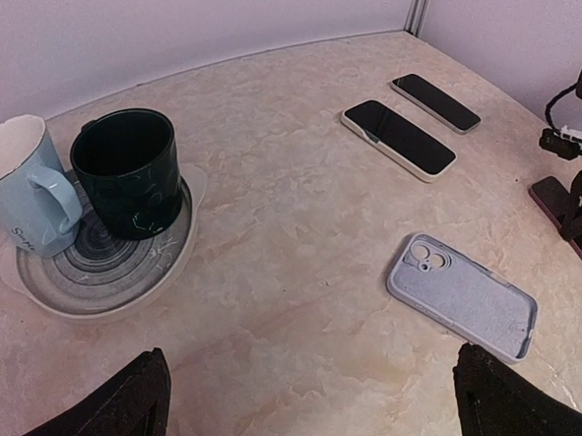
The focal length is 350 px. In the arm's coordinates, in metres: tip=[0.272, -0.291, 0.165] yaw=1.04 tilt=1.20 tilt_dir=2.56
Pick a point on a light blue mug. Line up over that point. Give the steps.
Light blue mug: pixel (34, 204)
Spot straight below the gripper: (285, 424)
Gap right in the image ≈ -0.196 m
Gap up in the image ≈ 0.113 m
Image right, in the arm's axes = (cos(yaw), sin(yaw)) = (cos(1.04), sin(1.04)) = (0.506, 0.862)
Image up, in the arm's axes = (-sin(yaw), cos(yaw)) = (-0.862, 0.506)
Move = gap right × image right + gap up × image up = -0.196 × (0.506, 0.862) + 0.113 × (-0.862, 0.506) = (-0.197, -0.112) m
Goal = tip + move = (0.272, -0.291) + (-0.197, -0.112) = (0.075, -0.403) m
Distance to move = √((-0.197)² + (-0.112)²) = 0.227 m
Lined up to begin with (within 0.02 m)? 0.227 ≥ 0.02, so no
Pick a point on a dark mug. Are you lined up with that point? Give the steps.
Dark mug: pixel (124, 162)
Spot straight below the gripper: (285, 424)
Gap right in the image ≈ -0.160 m
Gap up in the image ≈ 0.204 m
Image right, in the arm's axes = (cos(yaw), sin(yaw)) = (cos(1.04), sin(1.04)) = (0.506, 0.862)
Image up, in the arm's axes = (-sin(yaw), cos(yaw)) = (-0.862, 0.506)
Move = gap right × image right + gap up × image up = -0.160 × (0.506, 0.862) + 0.204 × (-0.862, 0.506) = (-0.257, -0.035) m
Goal = tip + move = (0.272, -0.291) + (-0.257, -0.035) = (0.015, -0.326) m
Distance to move = √((-0.257)² + (-0.035)²) = 0.259 m
Lined up (within 0.02 m)? 0.259 ≥ 0.02, so no
